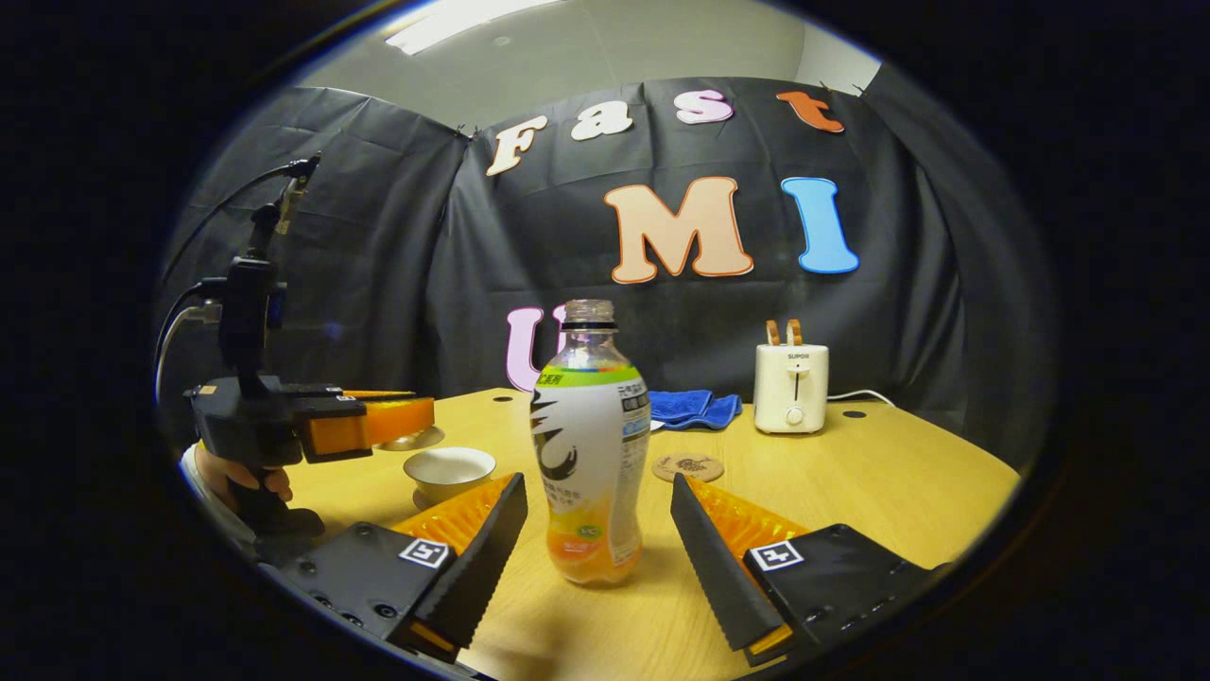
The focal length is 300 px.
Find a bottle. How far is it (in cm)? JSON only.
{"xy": [590, 408], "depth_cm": 12.2}
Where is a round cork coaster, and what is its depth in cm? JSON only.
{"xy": [700, 466], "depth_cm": 33.7}
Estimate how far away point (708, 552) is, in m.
0.08
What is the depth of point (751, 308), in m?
0.61
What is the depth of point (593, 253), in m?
0.78
